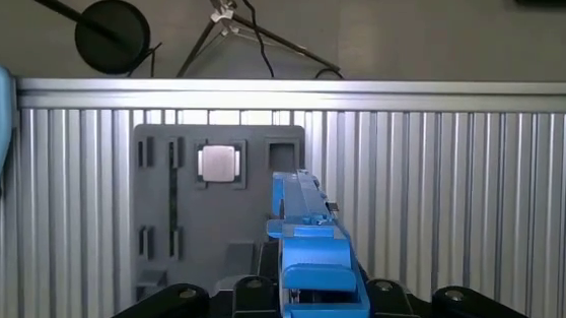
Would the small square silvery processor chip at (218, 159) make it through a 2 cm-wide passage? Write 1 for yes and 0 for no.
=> 0
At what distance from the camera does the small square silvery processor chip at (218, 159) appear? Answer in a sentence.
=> Looking through the camera, the small square silvery processor chip at (218, 159) is about 470 mm away.
